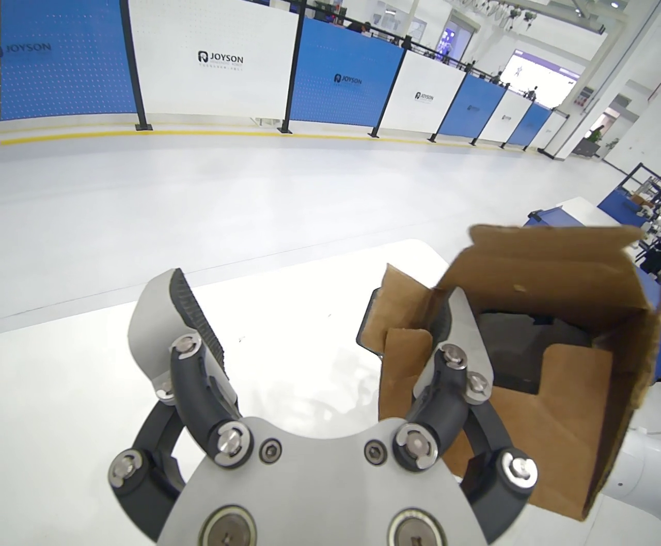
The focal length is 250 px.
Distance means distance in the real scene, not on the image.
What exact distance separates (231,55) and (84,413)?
2.871m

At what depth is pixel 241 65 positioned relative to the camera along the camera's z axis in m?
2.198

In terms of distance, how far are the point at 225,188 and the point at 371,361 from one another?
1.844 m

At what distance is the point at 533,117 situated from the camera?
485.1 centimetres

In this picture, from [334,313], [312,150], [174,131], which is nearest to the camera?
[334,313]

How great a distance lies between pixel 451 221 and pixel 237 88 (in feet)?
8.091

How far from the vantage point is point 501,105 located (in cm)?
423.5

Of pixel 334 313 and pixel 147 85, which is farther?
pixel 147 85

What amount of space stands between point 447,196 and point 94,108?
11.426 ft

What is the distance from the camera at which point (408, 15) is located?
3.662 m

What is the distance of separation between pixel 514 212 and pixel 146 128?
4.104 m

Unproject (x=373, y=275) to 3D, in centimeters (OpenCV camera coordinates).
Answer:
(12.8, -0.9, 61.0)

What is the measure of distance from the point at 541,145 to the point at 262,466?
811.9cm

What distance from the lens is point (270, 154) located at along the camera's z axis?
7.960 ft

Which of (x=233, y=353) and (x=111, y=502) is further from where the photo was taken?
(x=233, y=353)

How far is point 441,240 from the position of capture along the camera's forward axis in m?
2.133

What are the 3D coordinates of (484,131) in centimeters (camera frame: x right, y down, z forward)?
(316.4, -286.5, 459.5)

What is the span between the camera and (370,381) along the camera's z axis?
43.2 cm

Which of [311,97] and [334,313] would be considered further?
[311,97]

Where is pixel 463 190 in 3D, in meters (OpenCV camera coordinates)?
(1.762, -1.108, 3.008)

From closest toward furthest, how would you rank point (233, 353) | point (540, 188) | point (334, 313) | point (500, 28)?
1. point (233, 353)
2. point (334, 313)
3. point (540, 188)
4. point (500, 28)

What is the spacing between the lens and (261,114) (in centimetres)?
261.7

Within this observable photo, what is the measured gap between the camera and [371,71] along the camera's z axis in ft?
9.223
